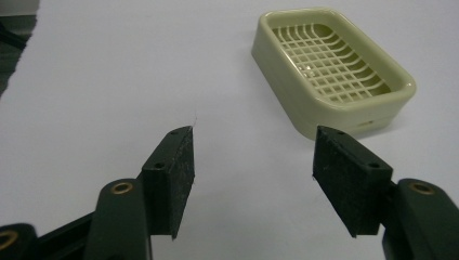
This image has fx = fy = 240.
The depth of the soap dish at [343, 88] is 18cm.
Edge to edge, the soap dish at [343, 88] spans 13cm.
